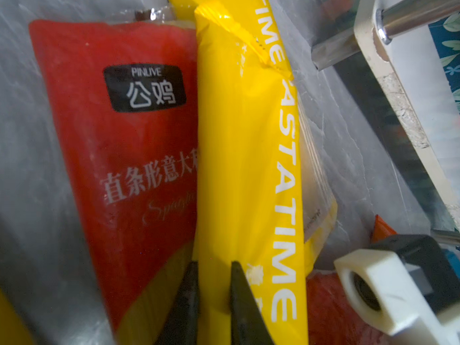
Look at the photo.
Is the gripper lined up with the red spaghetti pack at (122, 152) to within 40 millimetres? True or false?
False.

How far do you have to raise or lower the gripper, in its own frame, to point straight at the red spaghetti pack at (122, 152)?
Up 45 millimetres.

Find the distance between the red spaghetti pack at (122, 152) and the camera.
Roughly 92 millimetres.

